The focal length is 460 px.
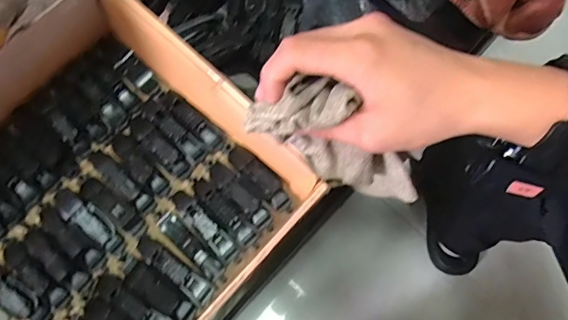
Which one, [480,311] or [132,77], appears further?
[480,311]

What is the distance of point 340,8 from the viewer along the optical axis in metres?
0.803

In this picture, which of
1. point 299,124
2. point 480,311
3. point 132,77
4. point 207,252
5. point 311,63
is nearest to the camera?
point 311,63

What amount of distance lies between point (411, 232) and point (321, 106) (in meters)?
0.633

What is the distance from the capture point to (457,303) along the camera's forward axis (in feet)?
2.661

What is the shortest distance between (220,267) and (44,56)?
0.270 m

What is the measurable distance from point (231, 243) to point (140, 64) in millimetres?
201

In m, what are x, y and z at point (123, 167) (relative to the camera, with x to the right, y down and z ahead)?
(-0.142, 0.007, 0.405)

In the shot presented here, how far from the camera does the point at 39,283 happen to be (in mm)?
377

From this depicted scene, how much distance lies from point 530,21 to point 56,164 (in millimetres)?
496

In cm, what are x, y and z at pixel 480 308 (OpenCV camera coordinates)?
(34.9, 26.4, 81.4)

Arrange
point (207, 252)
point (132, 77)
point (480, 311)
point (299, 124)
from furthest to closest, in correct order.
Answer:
point (480, 311) > point (132, 77) > point (207, 252) > point (299, 124)

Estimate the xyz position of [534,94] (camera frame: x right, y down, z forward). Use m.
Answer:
(0.152, -0.040, 0.278)

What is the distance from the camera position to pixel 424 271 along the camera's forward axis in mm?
827

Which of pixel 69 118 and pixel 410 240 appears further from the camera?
pixel 410 240

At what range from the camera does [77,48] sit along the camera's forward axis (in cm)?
45.9

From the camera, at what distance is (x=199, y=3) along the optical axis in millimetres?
468

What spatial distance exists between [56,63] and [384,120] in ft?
1.135

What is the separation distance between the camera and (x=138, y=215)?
0.412m

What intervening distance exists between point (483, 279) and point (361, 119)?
659 mm

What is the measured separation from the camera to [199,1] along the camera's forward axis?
0.468 meters

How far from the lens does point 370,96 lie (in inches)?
10.68

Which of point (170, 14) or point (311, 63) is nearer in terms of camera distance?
point (311, 63)
